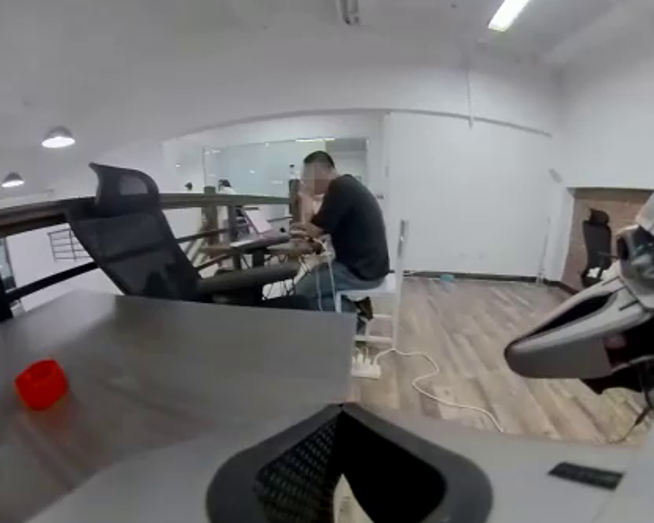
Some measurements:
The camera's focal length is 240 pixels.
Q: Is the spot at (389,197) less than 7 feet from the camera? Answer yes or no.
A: No
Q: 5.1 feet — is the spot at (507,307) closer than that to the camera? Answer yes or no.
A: No
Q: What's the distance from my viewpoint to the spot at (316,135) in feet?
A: 13.6 feet
